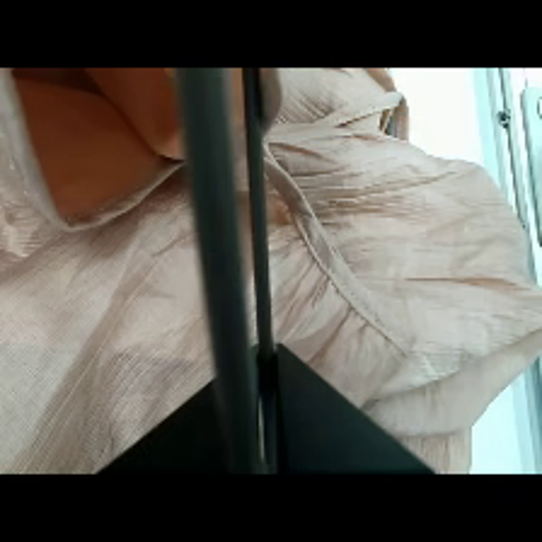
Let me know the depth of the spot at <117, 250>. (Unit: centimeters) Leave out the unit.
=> 21.3
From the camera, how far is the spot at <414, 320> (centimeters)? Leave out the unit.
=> 24.2
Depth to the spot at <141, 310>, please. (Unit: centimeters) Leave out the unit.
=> 21.2
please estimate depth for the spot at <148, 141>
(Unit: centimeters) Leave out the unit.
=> 21.7
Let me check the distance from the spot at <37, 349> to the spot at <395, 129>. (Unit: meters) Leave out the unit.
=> 0.220
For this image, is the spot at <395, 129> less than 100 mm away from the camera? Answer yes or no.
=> No
